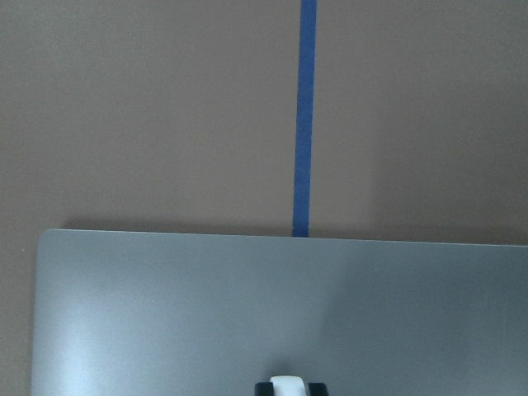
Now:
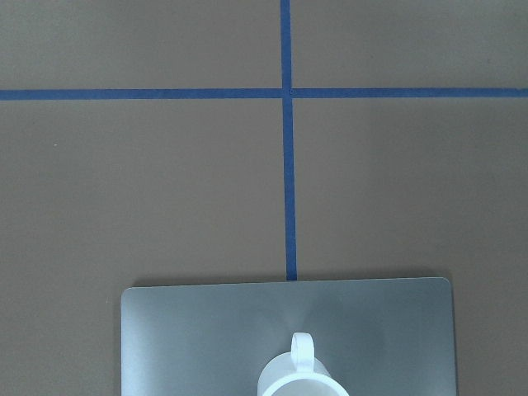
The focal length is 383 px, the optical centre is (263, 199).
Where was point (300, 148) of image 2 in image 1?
[325, 33]
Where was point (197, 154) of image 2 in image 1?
[166, 37]
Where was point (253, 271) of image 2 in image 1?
[241, 217]
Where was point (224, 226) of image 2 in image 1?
[201, 147]
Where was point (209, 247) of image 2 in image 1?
[176, 177]
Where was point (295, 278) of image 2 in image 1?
[306, 232]
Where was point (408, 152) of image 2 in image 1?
[496, 46]
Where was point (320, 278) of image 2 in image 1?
[344, 235]
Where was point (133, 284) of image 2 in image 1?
[60, 226]
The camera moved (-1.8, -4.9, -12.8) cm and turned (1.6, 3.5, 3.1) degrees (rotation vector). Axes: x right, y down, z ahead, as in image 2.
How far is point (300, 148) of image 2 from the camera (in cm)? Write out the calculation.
In image 1: (325, 33)
Lens distortion: small
Corrected for the turn = (325, 33) rotated by (-1.6, -3.5, -3.1) degrees = (292, 44)
Shift in y = 44 - 148 = -104 px
Pixels from centre = 44 - 199 = -155 px
Depth = (focal length * move down - pixels from centre * move ahead) / shift = (383 * (-4.9) - (-155) * (-12.8)) / (-104) = (-1876.7 - 1984) / (-104) = -3860.7 / (-104) = 37.1 cm
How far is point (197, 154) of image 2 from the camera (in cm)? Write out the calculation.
In image 1: (166, 37)
Lens distortion: small
Corrected for the turn = (166, 37) rotated by (-1.6, -3.5, -3.1) degrees = (133, 53)
Shift in y = 53 - 154 = -101 px
Pixels from centre = 53 - 199 = -146 px
Depth = (focal length * move down - pixels from centre * move ahead) / shift = (383 * (-4.9) - (-146) * (-12.8)) / (-101) = (-1876.7 - 1868.8) / (-101) = -3745.5 / (-101) = 37.1 cm
